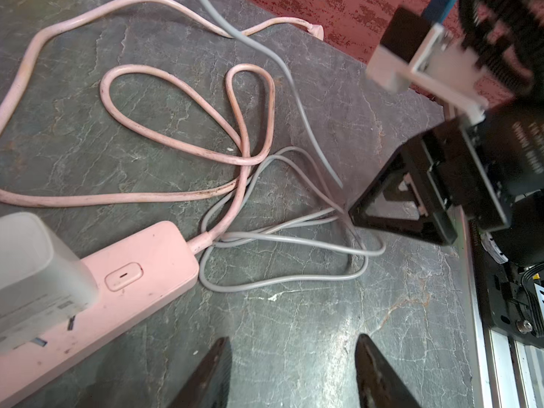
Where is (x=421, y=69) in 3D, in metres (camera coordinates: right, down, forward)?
(0.096, -0.081, 0.153)

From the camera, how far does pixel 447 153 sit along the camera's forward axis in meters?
0.142

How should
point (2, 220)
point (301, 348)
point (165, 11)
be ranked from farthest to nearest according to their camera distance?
point (165, 11) > point (301, 348) > point (2, 220)

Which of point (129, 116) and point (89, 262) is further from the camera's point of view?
point (129, 116)

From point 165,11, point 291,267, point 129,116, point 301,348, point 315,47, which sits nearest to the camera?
point 301,348

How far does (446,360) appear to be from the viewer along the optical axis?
0.204m

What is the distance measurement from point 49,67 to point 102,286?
8.54 inches

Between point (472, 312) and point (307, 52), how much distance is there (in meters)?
0.375

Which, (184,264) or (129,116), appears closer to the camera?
(184,264)

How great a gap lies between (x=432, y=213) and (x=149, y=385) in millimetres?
199

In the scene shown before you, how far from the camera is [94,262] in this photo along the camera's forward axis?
0.157 metres

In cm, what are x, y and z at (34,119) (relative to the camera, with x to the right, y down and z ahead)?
(-19.2, -6.4, 22.1)

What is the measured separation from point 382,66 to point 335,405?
22.4cm

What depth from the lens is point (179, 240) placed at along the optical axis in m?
0.175

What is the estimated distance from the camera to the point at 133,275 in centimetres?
15.7

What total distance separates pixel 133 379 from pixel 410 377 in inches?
7.81

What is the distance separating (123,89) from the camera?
258mm

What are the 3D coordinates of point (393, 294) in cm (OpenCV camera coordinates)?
(11.2, 7.8, 22.2)

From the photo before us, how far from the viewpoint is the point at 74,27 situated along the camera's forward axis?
277 millimetres

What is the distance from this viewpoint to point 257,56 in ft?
1.112

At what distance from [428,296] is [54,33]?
1.419ft

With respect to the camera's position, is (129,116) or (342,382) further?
(129,116)

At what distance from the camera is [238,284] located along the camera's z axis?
19.6 centimetres
